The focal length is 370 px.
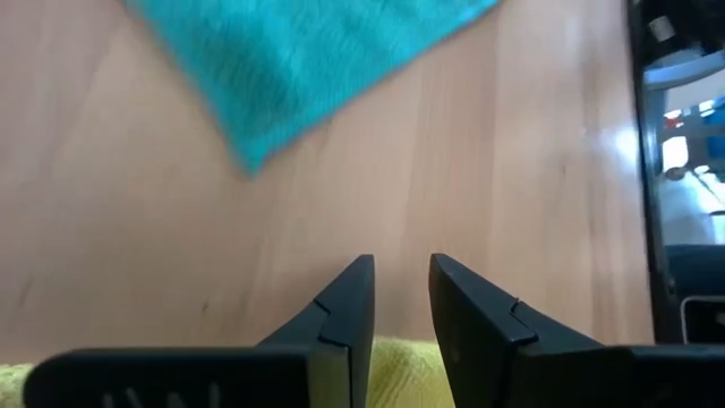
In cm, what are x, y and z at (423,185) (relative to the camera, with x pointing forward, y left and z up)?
(12.7, -2.0, 0.8)

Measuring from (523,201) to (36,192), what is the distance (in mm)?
164

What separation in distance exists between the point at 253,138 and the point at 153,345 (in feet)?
0.169

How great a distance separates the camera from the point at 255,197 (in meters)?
0.092

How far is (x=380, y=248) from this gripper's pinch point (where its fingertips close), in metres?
0.009

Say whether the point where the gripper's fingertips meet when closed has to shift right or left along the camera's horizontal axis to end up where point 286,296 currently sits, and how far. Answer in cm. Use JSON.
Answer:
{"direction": "left", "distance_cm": 3.0}

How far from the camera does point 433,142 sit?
0.437ft

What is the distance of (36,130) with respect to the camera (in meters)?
0.068

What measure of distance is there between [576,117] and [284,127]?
181 millimetres

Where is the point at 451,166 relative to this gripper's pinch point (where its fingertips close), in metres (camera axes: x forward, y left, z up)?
(0.028, -0.022, 0.035)

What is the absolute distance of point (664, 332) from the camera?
23.7 centimetres

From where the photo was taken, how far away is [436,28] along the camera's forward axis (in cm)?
14.2

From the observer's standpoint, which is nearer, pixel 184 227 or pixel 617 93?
pixel 184 227

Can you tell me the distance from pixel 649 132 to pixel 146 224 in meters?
0.343

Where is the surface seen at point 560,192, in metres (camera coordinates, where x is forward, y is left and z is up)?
(0.185, -0.099, 0.008)

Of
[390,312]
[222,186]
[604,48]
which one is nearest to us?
[222,186]

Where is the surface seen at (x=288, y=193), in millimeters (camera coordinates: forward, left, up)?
(97, 21, 4)

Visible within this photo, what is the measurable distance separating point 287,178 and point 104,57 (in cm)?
4.7

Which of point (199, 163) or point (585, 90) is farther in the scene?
point (585, 90)

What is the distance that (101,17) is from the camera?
0.252ft

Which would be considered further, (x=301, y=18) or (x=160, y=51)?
(x=301, y=18)

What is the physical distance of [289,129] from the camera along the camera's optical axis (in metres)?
0.099

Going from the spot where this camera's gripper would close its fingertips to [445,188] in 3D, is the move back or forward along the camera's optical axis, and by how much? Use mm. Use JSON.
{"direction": "forward", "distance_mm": 24}

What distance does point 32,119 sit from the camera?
0.068 meters

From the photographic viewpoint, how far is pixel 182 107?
84 mm

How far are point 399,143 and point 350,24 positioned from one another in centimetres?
4.1

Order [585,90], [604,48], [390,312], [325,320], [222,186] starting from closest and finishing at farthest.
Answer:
[325,320] → [222,186] → [390,312] → [585,90] → [604,48]
